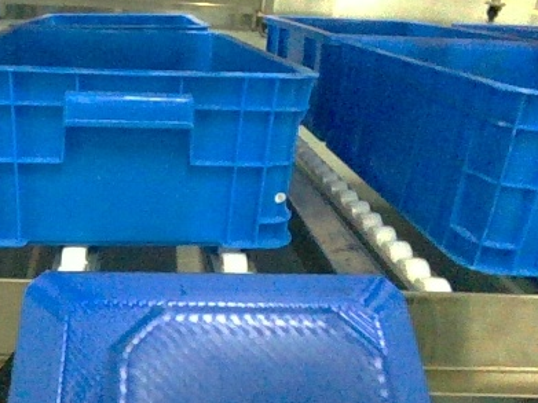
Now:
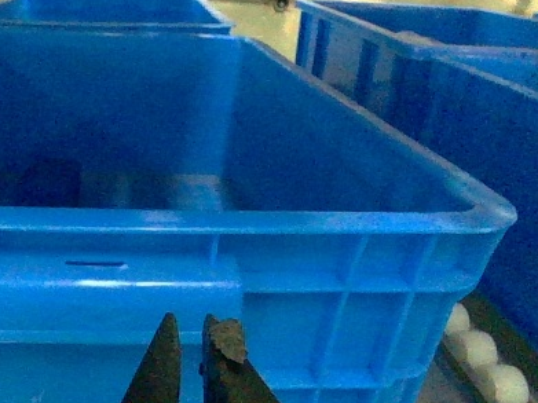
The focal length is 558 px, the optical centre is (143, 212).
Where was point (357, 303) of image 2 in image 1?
[249, 119]
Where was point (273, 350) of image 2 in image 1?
[212, 145]
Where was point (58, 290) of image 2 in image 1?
[115, 102]
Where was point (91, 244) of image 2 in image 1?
[128, 84]
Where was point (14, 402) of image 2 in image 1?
[89, 175]
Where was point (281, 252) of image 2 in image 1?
[211, 90]
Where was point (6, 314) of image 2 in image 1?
[92, 113]
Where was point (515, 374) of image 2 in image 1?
[376, 217]
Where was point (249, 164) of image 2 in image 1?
hidden
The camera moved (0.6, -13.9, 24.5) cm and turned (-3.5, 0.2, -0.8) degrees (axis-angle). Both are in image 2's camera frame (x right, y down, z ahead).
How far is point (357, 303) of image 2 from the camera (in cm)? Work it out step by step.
Match in image 1: (249, 119)
Lens distortion: small
Without the rotation = (249, 119) rotated by (3.5, -0.2, 0.8) degrees = (250, 85)
Shift in y = 85 - 303 = -218 px
Pixels from centre = 85 - 212 = -127 px
Depth = (focal length * move down - pixels from centre * move ahead) / shift = (558 * (-13.9) - (-127) * 24.5) / (-218) = (-7756.2 - (-3111.5)) / (-218) = -4644.7 / (-218) = 21.3 cm
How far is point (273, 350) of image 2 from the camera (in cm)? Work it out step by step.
Match in image 1: (212, 145)
Lens distortion: small
Without the rotation = (212, 145) rotated by (3.5, -0.2, 0.8) degrees = (212, 111)
Shift in y = 111 - 350 = -239 px
Pixels from centre = 111 - 212 = -101 px
Depth = (focal length * move down - pixels from centre * move ahead) / shift = (558 * (-13.9) - (-101) * 24.5) / (-239) = (-7756.2 - (-2474.5)) / (-239) = -5281.7 / (-239) = 22.1 cm
